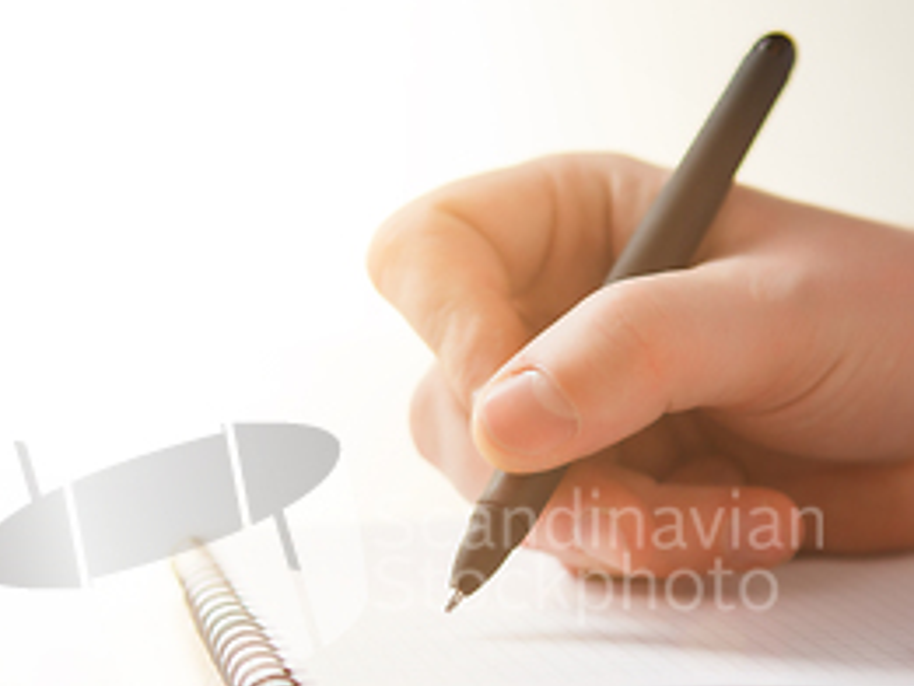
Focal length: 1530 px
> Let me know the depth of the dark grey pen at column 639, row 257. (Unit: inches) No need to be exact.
14 in
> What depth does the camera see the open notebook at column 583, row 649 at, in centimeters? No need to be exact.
29 cm
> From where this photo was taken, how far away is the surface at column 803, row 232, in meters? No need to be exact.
0.36 m
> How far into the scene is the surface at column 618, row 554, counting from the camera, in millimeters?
340 mm
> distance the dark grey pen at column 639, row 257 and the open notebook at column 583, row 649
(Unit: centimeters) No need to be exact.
11 cm
